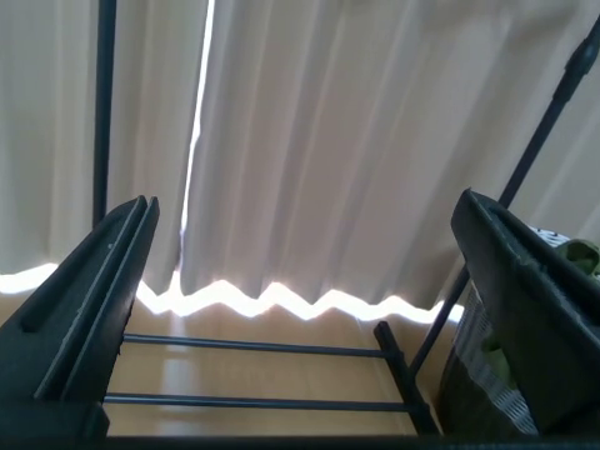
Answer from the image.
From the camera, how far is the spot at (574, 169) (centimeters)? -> 114.1 cm
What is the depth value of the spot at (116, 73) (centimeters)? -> 81.5 cm
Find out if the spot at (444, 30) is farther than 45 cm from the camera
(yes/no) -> Yes
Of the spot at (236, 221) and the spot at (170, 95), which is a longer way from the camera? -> The spot at (236, 221)
